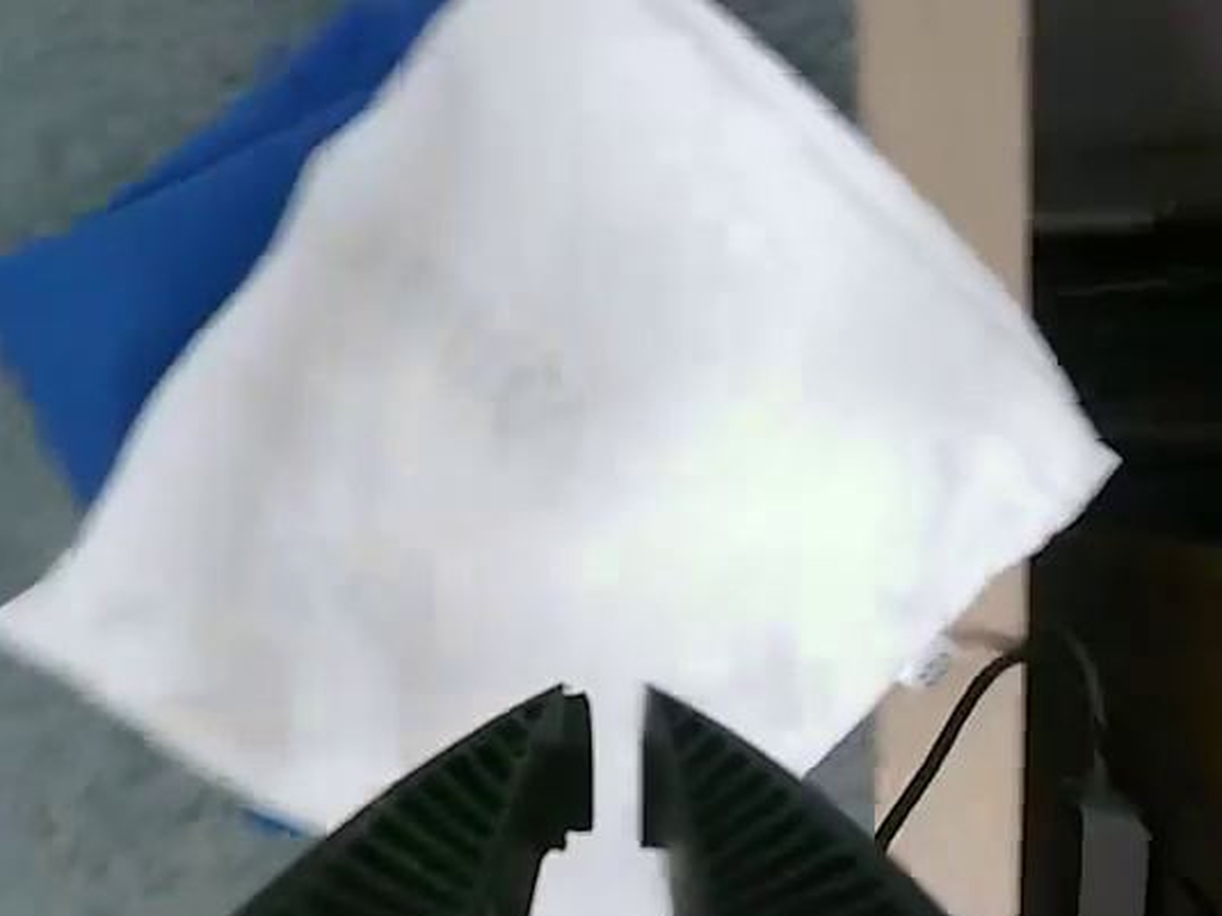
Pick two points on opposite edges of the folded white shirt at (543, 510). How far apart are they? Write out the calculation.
True size ≈ 21.6 cm
Opposite edges: (282, 813), (863, 141)
Size in the image = √((863 - 282)² + (813 - 141)²) = 888 px
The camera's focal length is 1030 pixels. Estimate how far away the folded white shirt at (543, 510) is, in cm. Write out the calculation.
Distance = focal length · true size / size in the image = 1030 · 21.6 / 888 = 25.1 cm
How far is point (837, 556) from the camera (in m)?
0.252
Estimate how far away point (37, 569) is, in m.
0.279
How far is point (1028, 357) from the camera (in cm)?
24.4
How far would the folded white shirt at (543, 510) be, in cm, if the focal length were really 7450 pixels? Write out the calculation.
Distance = focal length · true size / size in the image = 7450 · 21.6 / 888 = 181.2 cm
